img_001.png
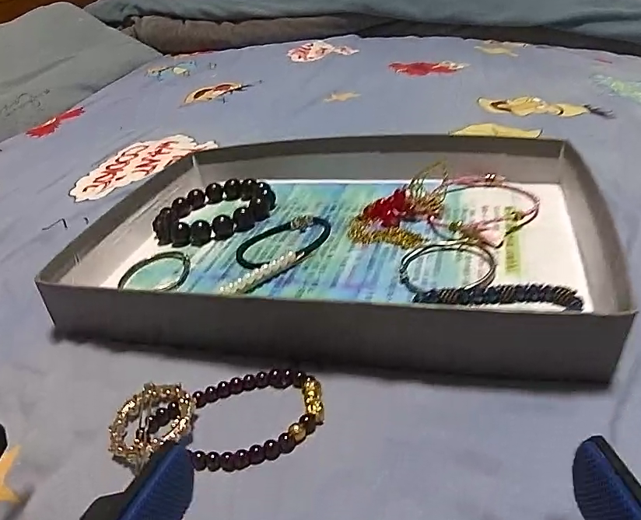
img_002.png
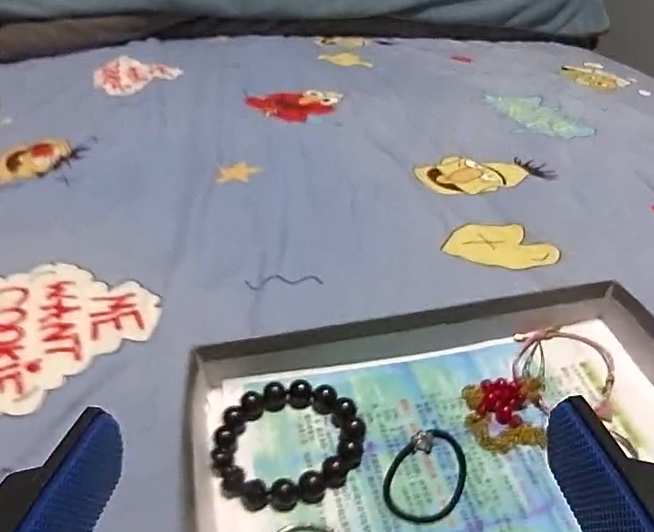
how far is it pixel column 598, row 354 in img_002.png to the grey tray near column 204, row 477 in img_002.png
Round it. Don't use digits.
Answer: Twenty-seven centimetres
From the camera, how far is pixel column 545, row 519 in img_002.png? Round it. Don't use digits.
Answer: Twenty-six centimetres
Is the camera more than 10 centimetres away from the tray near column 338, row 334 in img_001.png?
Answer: Yes
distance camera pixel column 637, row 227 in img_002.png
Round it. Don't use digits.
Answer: Fifty centimetres
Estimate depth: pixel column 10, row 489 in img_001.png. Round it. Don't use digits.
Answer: Sixteen centimetres
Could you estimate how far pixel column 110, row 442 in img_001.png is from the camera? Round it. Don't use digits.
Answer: Seventeen centimetres
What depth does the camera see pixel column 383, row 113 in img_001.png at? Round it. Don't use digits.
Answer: Fifty-two centimetres
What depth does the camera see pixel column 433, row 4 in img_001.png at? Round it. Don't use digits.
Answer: One hundred three centimetres
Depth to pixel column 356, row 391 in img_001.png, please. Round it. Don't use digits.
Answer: Eighteen centimetres
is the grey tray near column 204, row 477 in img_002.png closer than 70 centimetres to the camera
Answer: Yes
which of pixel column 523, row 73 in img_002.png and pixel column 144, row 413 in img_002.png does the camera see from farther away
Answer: Pixel column 523, row 73 in img_002.png
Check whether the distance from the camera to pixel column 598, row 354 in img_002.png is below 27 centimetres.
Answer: No
